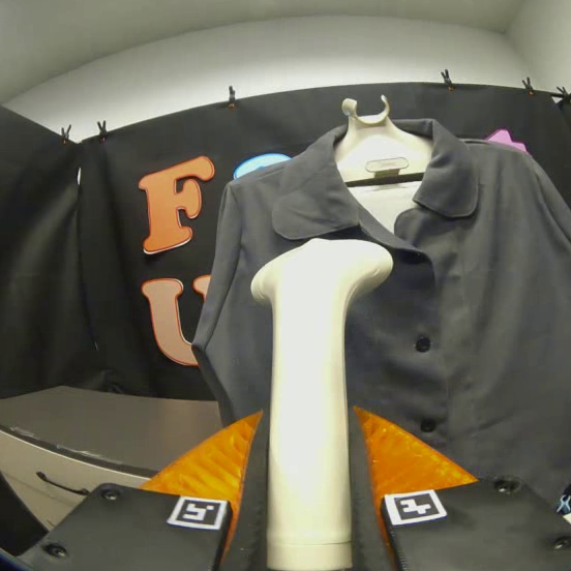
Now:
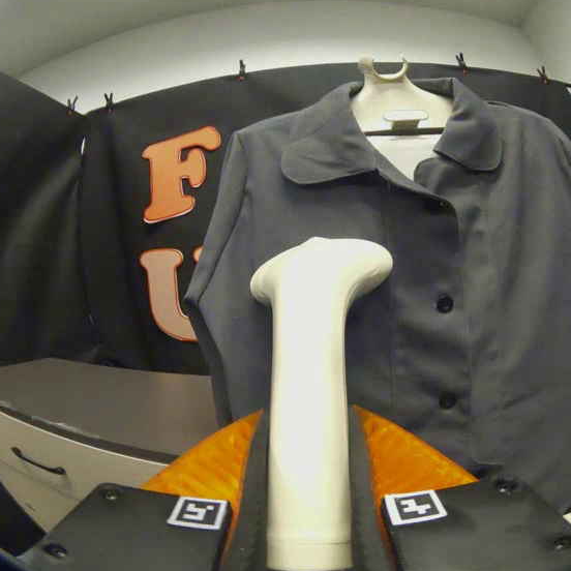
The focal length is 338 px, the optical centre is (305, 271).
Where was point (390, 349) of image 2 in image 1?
[374, 383]
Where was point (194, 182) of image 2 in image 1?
[191, 213]
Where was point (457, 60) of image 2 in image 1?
[443, 77]
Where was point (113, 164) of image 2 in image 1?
[110, 194]
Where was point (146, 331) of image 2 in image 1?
[151, 358]
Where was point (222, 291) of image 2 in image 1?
[225, 337]
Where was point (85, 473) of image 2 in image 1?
hidden
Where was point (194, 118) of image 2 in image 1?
[188, 147]
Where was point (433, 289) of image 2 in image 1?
[413, 330]
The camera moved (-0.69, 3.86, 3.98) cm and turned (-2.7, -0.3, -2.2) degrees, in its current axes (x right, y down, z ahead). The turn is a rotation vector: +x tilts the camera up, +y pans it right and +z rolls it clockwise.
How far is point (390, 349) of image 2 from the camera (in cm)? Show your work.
Same point in image 1: (374, 383)
Lens distortion: too large to triangulate
Estimated depth ≈ 27.8 cm
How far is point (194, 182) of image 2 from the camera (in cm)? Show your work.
Same point in image 1: (191, 213)
Lens distortion: too large to triangulate
Estimated depth ≈ 102.0 cm
